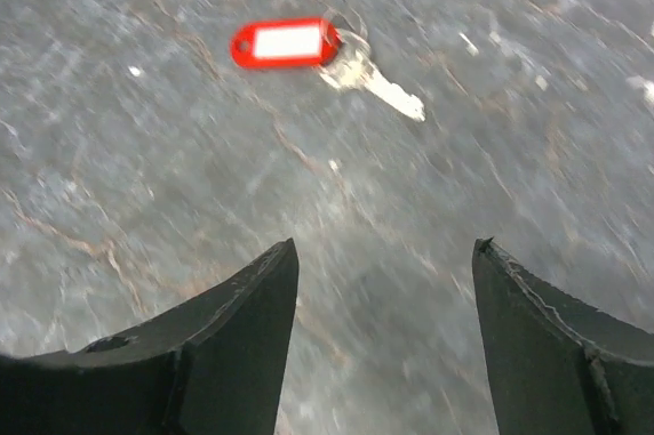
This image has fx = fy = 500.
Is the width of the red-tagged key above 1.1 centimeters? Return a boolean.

true

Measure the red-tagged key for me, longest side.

5.0 centimeters

